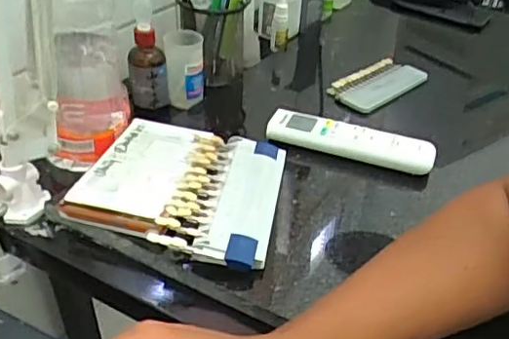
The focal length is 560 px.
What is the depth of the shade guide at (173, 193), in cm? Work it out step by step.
Opposite edges: (64, 195), (271, 235)
Real size: about 19.4 cm
Apparent size = sqrt((271 - 64)^2 + (235 - 195)^2) = 211 px
Depth = focal length * real size / apparent size = 560 * 19.4 / 211 = 51.5 cm
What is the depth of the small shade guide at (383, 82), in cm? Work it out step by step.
Opposite edges: (327, 91), (427, 74)
Real size: about 13.3 cm
Apparent size = sqrt((427 - 327)^2 + (91 - 74)^2) = 101 px
Depth = focal length * real size / apparent size = 560 * 13.3 / 101 = 73.7 cm
